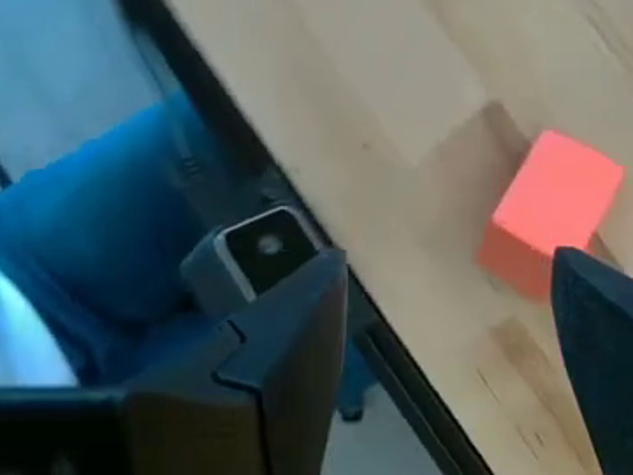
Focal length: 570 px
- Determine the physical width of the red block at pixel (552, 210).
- 3.1 centimeters
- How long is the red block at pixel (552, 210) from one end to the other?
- 5.7 centimeters
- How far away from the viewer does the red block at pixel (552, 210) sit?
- 18.2 centimeters
